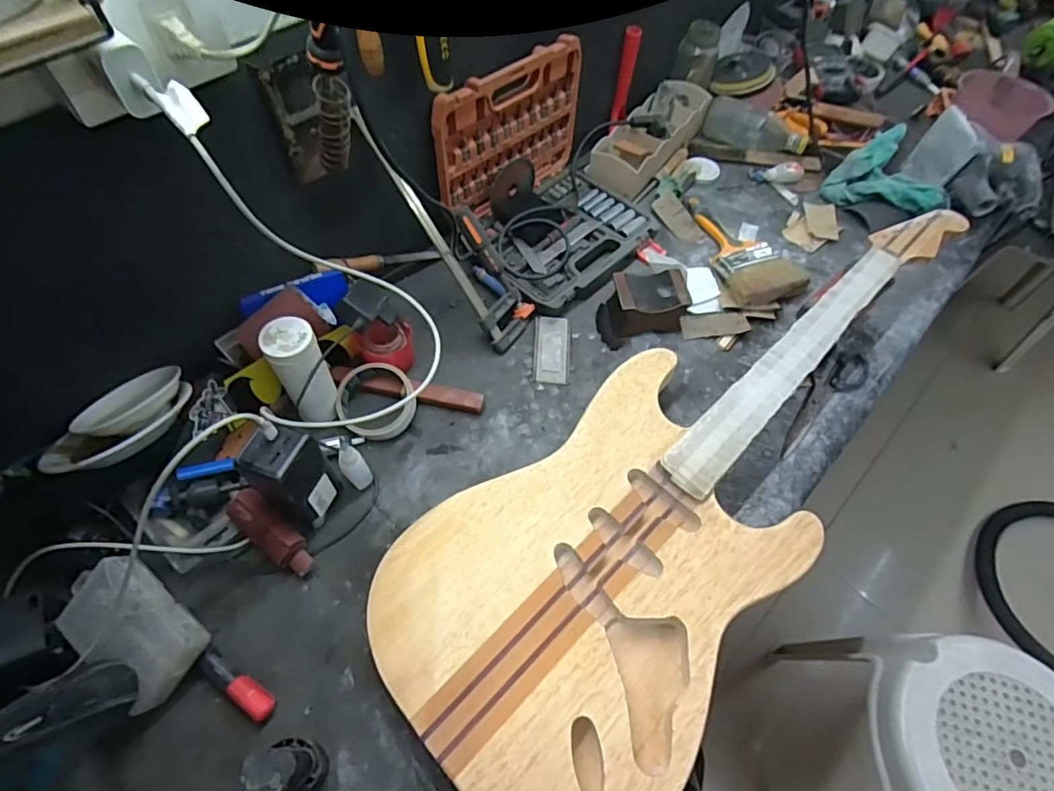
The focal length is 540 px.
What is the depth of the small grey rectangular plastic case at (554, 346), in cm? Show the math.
Opposite edges: (552, 317), (550, 384)
Physical size: about 8.8 cm
Size in the image = sqrt((552 - 550)^2 + (384 - 317)^2) = 67 px
Distance from the camera = focal length * physical size / size in the image = 540 * 8.8 / 67 = 70.9 cm
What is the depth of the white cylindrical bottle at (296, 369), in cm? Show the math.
Opposite edges: (273, 319), (333, 420)
Physical size: about 12.5 cm
Size in the image = sqrt((333 - 273)^2 + (420 - 319)^2) = 117 px
Distance from the camera = focal length * physical size / size in the image = 540 * 12.5 / 117 = 57.7 cm
